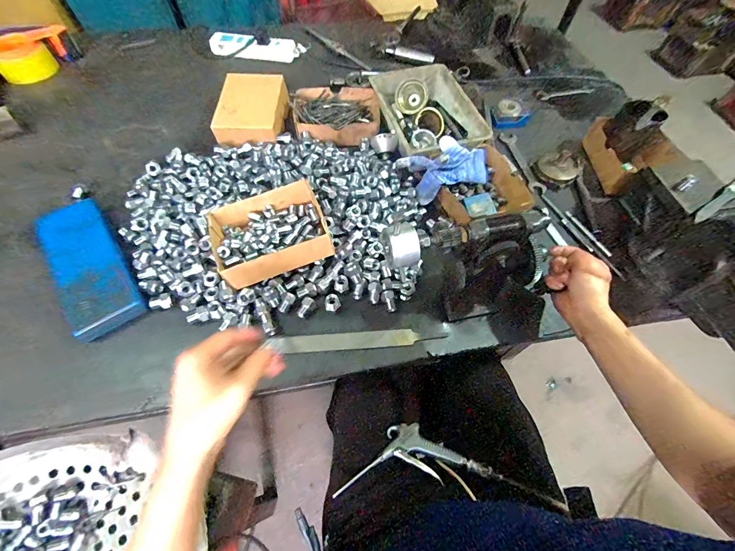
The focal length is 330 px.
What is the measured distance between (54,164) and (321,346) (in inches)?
25.72

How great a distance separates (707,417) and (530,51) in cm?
88.3

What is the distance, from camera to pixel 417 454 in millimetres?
530

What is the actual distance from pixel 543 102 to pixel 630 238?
429 mm

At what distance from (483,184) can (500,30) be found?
0.557 meters

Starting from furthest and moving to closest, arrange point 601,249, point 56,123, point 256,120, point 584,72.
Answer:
1. point 584,72
2. point 56,123
3. point 256,120
4. point 601,249

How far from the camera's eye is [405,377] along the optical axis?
0.620 meters

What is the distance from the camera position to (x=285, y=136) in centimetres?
64.9

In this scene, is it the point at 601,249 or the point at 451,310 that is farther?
the point at 601,249

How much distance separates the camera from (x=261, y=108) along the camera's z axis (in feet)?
2.181

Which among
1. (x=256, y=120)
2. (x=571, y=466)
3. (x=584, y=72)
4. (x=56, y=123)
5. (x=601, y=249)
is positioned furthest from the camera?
(x=571, y=466)

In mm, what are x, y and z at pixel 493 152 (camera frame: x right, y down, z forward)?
(236, -230, 623)

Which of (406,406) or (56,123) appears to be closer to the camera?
(406,406)

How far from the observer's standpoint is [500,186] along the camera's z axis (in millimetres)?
633

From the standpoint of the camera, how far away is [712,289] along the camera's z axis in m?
0.489

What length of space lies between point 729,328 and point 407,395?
0.488 metres

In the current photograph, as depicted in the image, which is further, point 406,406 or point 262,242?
point 406,406

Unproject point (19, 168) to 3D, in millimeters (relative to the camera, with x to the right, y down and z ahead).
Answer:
(-665, -205, 638)

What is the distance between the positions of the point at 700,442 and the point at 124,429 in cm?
67.0

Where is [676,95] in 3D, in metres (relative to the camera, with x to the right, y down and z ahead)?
(1.234, -0.720, 1.335)

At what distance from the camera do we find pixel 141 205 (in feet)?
1.883

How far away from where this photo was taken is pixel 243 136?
644 mm

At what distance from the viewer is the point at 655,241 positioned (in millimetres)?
545
